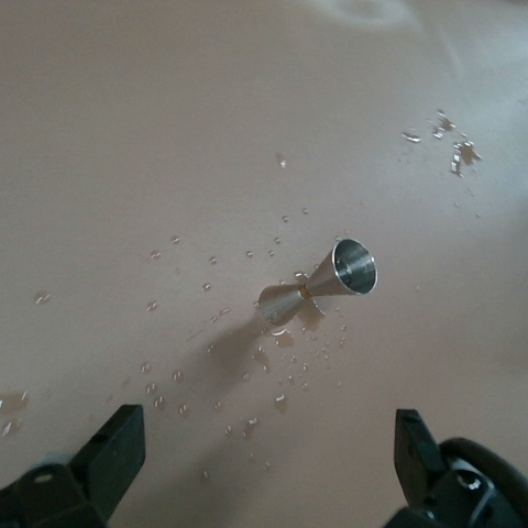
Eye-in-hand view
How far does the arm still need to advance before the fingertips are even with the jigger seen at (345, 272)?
Approximately 184 mm.

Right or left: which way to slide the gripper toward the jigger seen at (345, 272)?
Right, judging by the image.

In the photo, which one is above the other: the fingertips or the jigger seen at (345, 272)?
In the photo, the jigger seen at (345, 272) is above the fingertips.

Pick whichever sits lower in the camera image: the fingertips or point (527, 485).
In the camera image, point (527, 485) appears lower than the fingertips.

